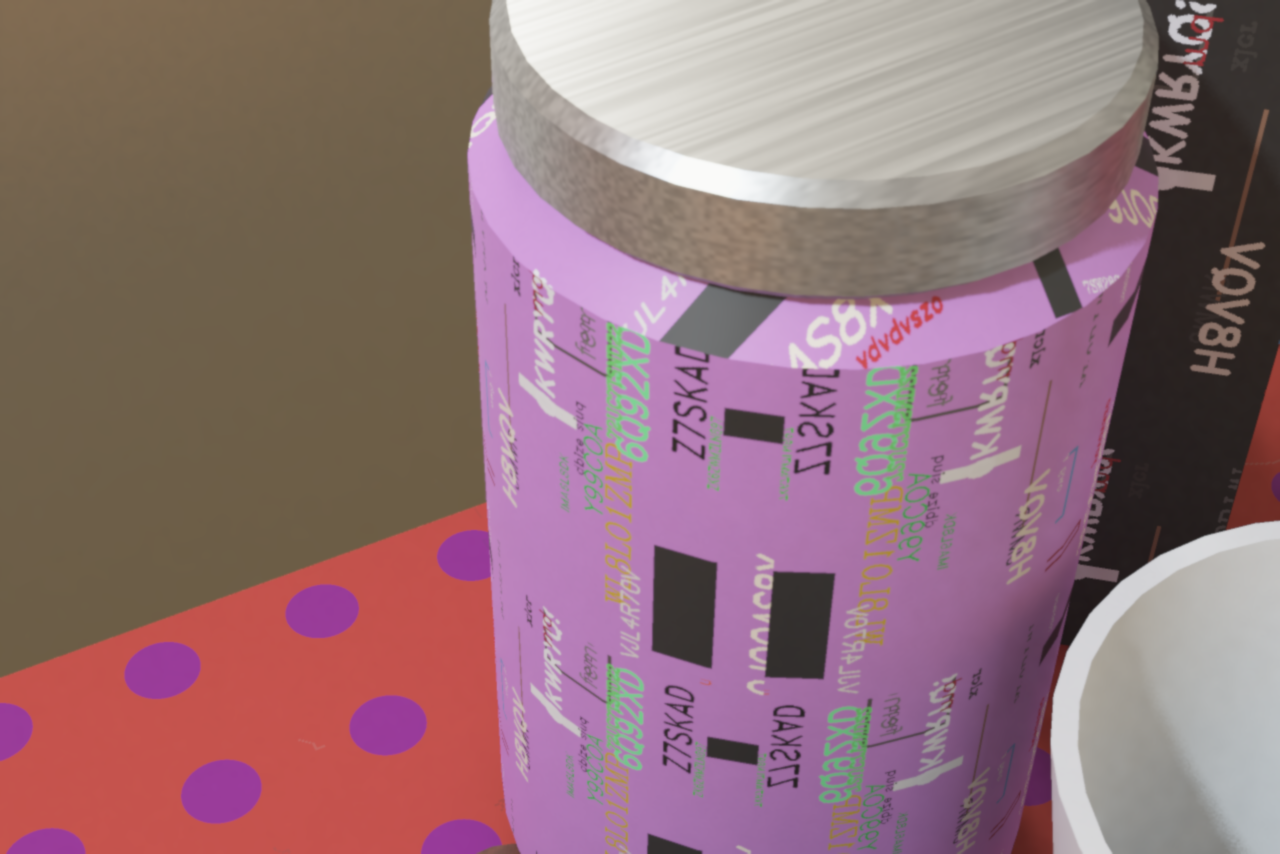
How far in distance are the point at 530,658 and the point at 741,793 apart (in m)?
0.033

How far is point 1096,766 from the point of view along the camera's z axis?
0.831ft

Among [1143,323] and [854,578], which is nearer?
[854,578]

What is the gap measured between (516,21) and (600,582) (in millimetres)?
67

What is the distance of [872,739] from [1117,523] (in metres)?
0.090

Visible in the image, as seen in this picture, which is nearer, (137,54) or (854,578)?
(854,578)

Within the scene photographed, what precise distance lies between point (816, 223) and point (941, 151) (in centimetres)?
1.5

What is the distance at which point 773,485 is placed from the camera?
221mm

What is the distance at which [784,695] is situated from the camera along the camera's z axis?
244 mm

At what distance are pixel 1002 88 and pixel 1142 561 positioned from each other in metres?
0.136

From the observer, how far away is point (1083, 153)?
0.207 m

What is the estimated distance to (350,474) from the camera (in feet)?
2.593

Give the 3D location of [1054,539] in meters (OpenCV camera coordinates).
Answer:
(0.050, 0.014, 0.246)

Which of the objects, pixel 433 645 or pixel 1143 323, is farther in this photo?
pixel 433 645

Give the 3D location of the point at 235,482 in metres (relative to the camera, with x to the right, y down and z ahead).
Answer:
(-0.152, 0.021, 0.763)

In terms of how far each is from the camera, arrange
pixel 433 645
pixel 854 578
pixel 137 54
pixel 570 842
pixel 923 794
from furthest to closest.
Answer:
pixel 137 54, pixel 433 645, pixel 570 842, pixel 923 794, pixel 854 578

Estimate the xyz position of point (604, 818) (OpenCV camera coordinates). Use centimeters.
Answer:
(-0.5, 5.3, 27.3)

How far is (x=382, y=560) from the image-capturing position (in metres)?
0.358

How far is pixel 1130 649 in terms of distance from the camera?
25.1 cm

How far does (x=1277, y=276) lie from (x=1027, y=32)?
0.084 metres

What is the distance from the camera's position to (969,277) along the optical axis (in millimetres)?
208

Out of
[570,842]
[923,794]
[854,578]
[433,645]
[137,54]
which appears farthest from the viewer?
[137,54]

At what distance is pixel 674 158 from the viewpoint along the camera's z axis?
20.3 centimetres
